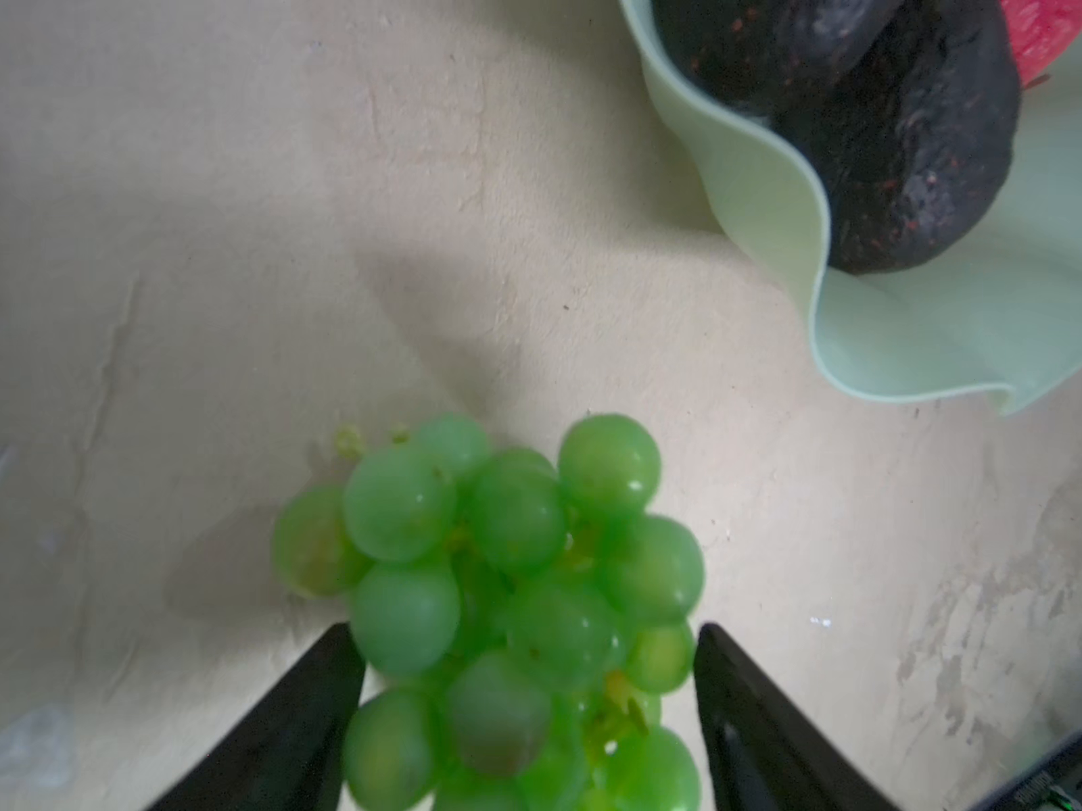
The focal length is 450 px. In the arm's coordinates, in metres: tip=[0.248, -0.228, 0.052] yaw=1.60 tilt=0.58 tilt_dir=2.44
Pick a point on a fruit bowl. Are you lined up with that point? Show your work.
Fruit bowl: at (994, 319)
Spot straight below the gripper: (466, 576)
Offset right in the picture ≈ 0.152 m
Offset up in the picture ≈ 0.070 m
Picture right, in the arm's axes = (cos(yaw), sin(yaw)) = (cos(1.60), sin(1.60)) = (-0.029, 1.000)
Picture up, in the arm's axes = (-sin(yaw), cos(yaw)) = (-1.000, -0.029)
Move = offset right × picture right + offset up × picture up = 0.152 × (-0.029, 1.000) + 0.070 × (-1.000, -0.029) = (-0.074, 0.150) m
Target = tip + move = (0.248, -0.228) + (-0.074, 0.150) = (0.174, -0.078) m
Distance to move = √((-0.074)² + 0.150²) = 0.167 m
Lined up (within 0.02 m)? 0.167 ≥ 0.02, so no
